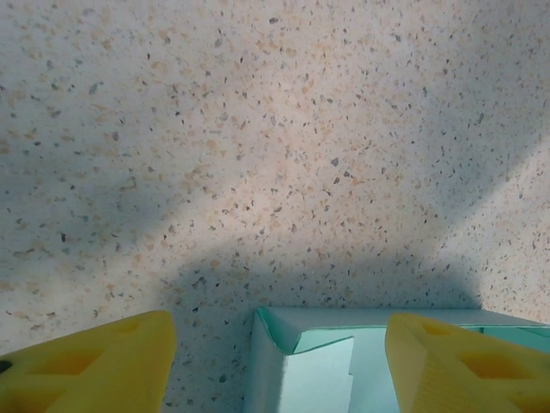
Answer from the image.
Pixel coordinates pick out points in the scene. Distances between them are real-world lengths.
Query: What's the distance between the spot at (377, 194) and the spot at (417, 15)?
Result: Close to 102 millimeters.
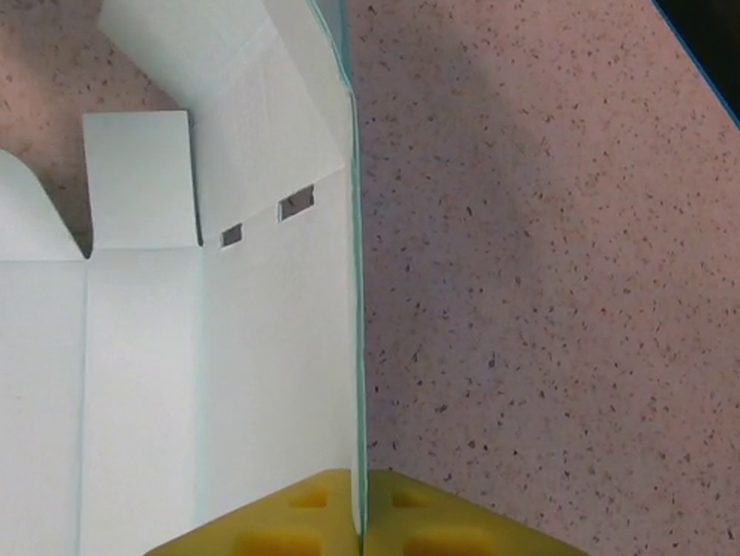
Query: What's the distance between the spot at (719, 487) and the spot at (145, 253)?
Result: Close to 285 millimeters.
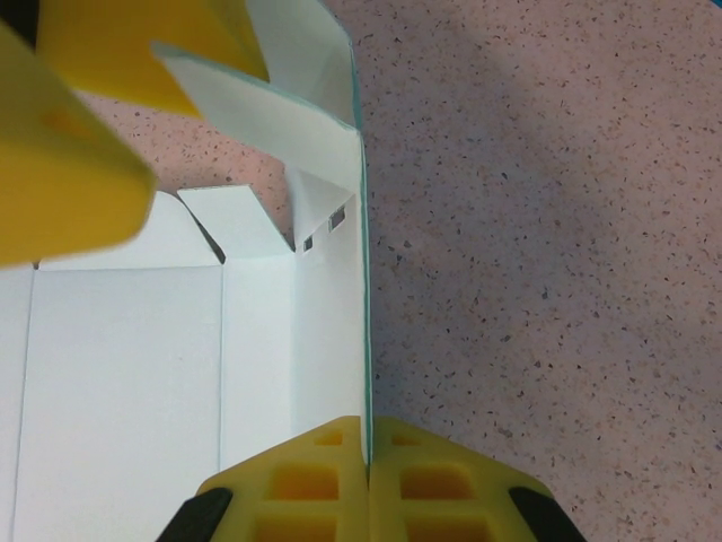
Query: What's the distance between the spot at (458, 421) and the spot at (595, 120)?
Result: Close to 192 millimeters.
